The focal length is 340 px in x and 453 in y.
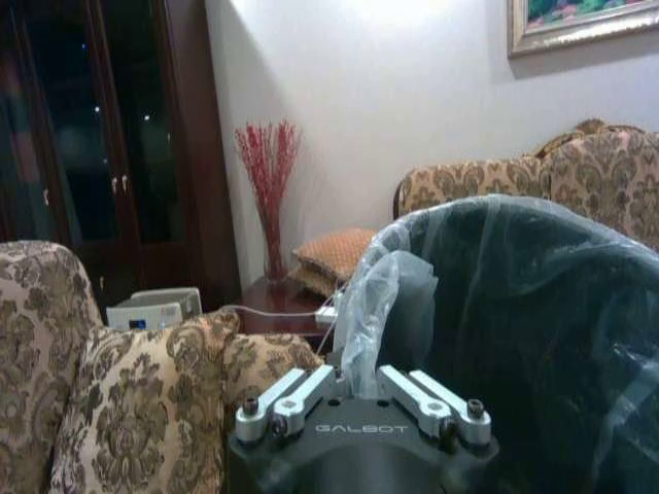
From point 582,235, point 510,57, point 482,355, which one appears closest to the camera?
point 582,235

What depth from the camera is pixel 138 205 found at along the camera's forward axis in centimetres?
206.2

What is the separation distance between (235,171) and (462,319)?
7.436ft

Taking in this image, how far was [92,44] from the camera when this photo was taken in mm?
1955

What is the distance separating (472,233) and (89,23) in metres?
2.473

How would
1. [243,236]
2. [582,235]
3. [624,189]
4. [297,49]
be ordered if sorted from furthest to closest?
[243,236] → [297,49] → [624,189] → [582,235]

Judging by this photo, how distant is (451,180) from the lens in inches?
71.15

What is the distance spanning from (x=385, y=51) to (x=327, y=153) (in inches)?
23.09

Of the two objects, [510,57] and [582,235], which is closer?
[582,235]

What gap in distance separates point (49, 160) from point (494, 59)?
9.223 ft

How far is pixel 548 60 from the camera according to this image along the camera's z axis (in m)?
1.901

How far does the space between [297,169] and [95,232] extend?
4.396ft

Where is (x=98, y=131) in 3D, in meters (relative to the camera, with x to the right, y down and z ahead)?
(-1.448, -0.542, 2.043)

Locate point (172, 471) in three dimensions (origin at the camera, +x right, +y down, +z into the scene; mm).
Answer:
(-359, 373, 738)

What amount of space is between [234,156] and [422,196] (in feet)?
4.311

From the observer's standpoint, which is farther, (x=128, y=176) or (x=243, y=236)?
(x=243, y=236)

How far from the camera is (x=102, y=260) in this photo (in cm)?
216.5

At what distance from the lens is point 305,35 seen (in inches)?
83.90

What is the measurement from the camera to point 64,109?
2.071 meters

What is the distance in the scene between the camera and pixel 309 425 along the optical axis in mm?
134

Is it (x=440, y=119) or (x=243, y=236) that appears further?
(x=243, y=236)

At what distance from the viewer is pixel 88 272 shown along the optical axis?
2.166 m

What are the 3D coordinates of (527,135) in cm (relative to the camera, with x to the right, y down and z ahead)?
(115.0, -50.5, 197.2)
